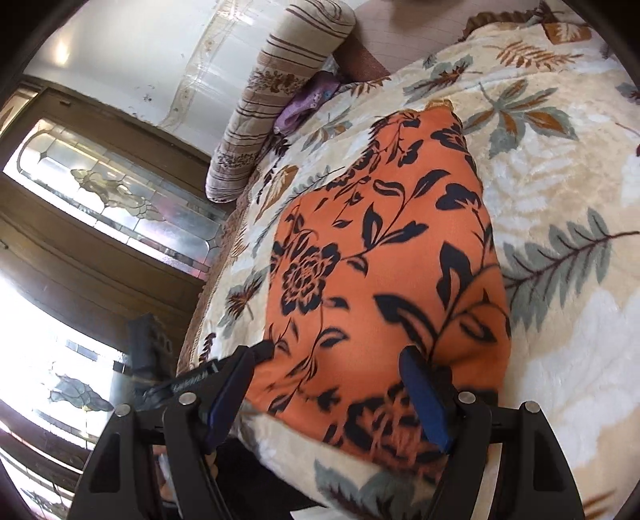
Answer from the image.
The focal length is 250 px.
**Question:** Depth-wise, which is further back, point (457, 273) or point (221, 383)?
**Answer:** point (457, 273)

**Question:** For my depth test, please say which of point (323, 331) and point (117, 309) is the farther object.
**Answer:** point (117, 309)

**Question:** Compared with point (274, 210), is point (524, 287) farther from the camera?
**Answer:** no

**Question:** How far away does point (409, 321) sit from the point where this was shot? I need it in inches. Digits only.
**Answer:** 5.0

